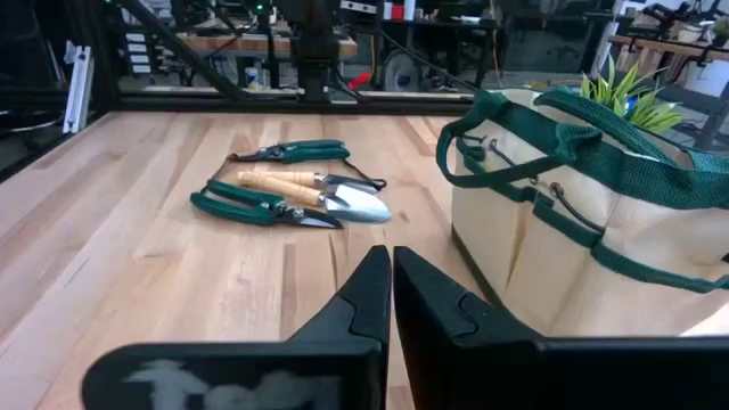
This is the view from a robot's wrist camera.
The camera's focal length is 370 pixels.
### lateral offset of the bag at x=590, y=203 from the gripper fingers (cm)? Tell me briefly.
Close to 11.2 cm to the right.

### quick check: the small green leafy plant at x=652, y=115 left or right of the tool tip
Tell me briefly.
My answer: right.

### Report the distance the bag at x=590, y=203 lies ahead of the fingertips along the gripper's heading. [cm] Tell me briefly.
About 9.0 cm, forward only.

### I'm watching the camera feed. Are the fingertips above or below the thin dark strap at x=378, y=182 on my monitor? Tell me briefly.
The fingertips appear below the thin dark strap at x=378, y=182 in the picture.

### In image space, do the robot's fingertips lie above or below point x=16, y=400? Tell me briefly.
The robot's fingertips appear above point x=16, y=400 in the 2D image.

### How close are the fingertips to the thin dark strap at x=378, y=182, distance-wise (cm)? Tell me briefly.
Roughly 36.0 cm.

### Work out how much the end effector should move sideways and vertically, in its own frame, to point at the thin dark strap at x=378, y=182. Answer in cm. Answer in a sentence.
Move 0.9 cm to the right and 8.5 cm down.

